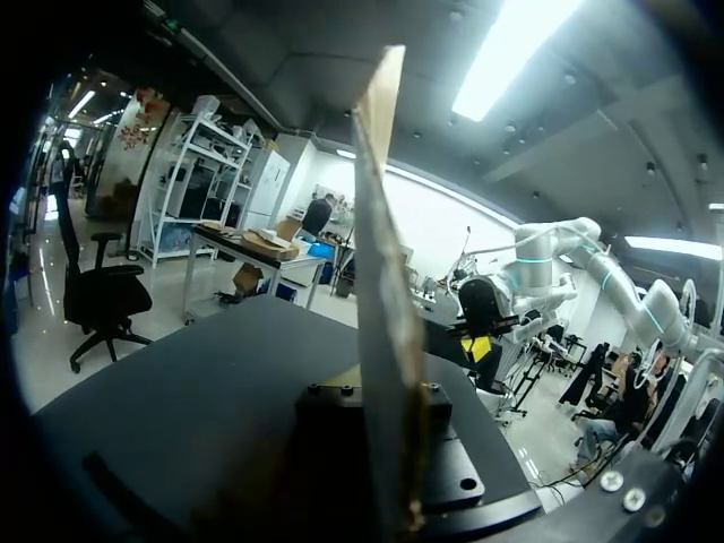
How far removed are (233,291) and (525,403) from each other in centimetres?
352.5

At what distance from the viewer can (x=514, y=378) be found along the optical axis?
66.00 inches

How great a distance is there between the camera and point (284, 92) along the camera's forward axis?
2.729m

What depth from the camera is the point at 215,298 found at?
5.910 feet

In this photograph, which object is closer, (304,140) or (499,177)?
(499,177)

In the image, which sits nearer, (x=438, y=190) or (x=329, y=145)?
(x=329, y=145)

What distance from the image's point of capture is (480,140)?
3101 millimetres

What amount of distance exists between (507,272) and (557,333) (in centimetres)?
422.3

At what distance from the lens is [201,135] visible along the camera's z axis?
1786mm

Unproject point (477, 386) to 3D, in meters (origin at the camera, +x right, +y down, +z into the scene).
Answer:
(0.775, 0.782, 1.505)

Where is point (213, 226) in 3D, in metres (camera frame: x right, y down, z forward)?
(-1.095, -0.367, 1.344)

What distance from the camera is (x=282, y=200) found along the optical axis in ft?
13.284

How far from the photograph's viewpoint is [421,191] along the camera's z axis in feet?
15.267

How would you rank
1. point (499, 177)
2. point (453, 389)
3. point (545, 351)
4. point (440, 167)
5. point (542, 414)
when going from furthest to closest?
point (440, 167), point (499, 177), point (542, 414), point (545, 351), point (453, 389)

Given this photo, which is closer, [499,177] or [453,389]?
[453,389]

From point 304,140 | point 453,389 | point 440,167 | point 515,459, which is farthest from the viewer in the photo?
point 440,167

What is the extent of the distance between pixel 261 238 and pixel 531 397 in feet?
10.766

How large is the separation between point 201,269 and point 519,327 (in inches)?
137.67

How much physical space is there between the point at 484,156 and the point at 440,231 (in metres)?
1.827

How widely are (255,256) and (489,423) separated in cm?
132.5

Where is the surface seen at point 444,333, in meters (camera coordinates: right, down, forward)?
(0.370, 0.275, 1.172)

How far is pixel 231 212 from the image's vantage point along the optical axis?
3.005 meters

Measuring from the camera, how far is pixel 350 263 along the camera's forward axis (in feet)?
13.918
